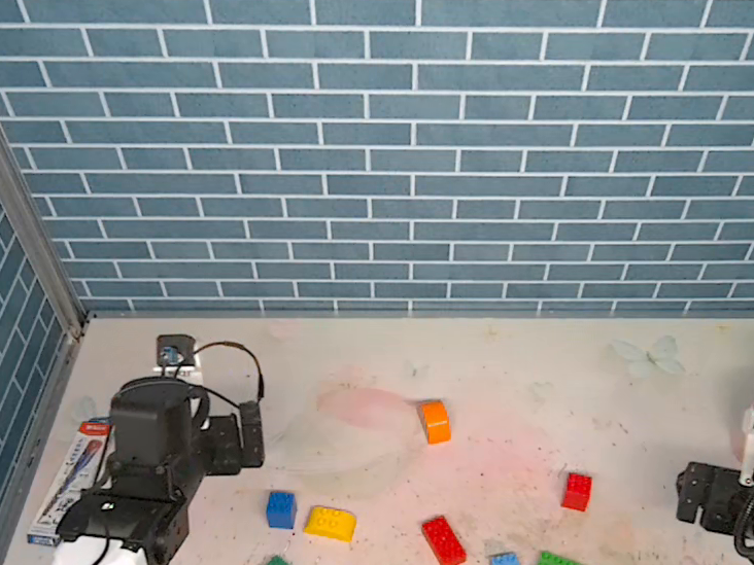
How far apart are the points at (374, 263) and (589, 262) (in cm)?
33.8
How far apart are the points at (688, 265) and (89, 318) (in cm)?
97.8
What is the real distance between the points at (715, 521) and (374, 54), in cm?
67.3
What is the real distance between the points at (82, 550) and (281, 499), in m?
0.424
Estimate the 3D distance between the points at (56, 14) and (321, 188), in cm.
38.3
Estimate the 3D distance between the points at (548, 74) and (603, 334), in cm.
43.3
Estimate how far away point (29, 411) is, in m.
1.156
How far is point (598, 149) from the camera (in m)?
1.032
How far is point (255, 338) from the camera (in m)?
1.223
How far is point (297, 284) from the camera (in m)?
1.232
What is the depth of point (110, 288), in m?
1.237
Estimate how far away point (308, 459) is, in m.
1.059
